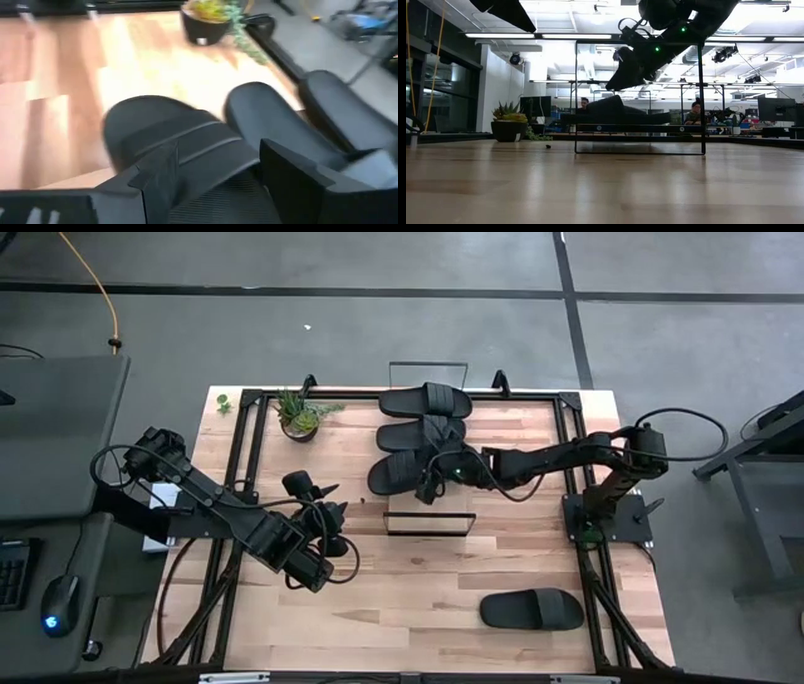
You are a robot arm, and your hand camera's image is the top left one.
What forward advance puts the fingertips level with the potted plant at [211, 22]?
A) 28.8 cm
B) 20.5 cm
A) 28.8 cm
